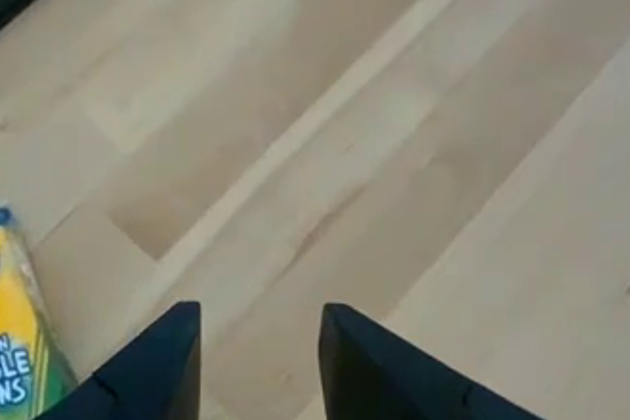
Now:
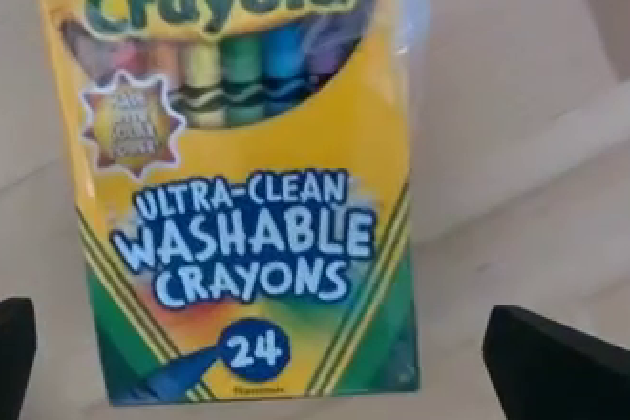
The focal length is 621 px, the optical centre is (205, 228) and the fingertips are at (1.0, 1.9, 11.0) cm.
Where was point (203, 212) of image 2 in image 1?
out of view
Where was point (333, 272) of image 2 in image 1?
[15, 385]
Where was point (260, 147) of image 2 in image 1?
out of view
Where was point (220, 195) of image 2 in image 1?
out of view
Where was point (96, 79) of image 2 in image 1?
out of view
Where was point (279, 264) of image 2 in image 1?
out of view
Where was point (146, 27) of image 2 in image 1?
out of view
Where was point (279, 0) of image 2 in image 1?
out of view
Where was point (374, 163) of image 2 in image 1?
[18, 325]
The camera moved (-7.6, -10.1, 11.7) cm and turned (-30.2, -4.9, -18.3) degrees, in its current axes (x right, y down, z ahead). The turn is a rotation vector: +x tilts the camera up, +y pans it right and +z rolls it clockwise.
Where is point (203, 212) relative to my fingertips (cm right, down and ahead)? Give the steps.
In image 1: out of view, so can't triangulate
Depth by eye ~ 12.7 cm
Right of the camera = (x - centre x) * depth / focal length = (203 - 205) * 12.7 / 621 = 0.0 cm
Down from the camera = (y - centre y) * depth / focal length = (212 - 228) * 12.7 / 621 = -0.3 cm
From the fingertips = (right, down, depth) - fingertips = (0.0, -0.3, 12.7) - (1.0, 1.9, 11.0) = (-1.0, -2.2, 1.7) cm
If I closed now, would that point be between the fingertips? no
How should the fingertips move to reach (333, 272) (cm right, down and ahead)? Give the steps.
In image 1: (15, 385)
Lens distortion: small
Without the rotation = (15, 385) rotated by (30.2, 4.9, 18.3) degrees = (81, -6)
Shift in y = -6 - 272 = -278 px
Pixels from centre = -6 - 228 = -234 px
Depth = (focal length * move down - pixels from centre * move ahead) / shift = (621 * (-10.1) - (-234) * 11.7) / (-278) = (-6272.1 - (-2737.8)) / (-278) = -3534.3 / (-278) = 12.7 cm
Right of the camera = (x - centre x) * depth / focal length = (333 - 205) * 12.7 / 621 = 2.6 cm
Down from the camera = (y - centre y) * depth / focal length = (272 - 228) * 12.7 / 621 = 0.9 cm
From the fingertips = (right, down, depth) - fingertips = (2.6, 0.9, 12.7) - (1.0, 1.9, 11.0) = (1.6, -1.0, 1.7) cm
If I closed now, would that point be between the fingertips? no
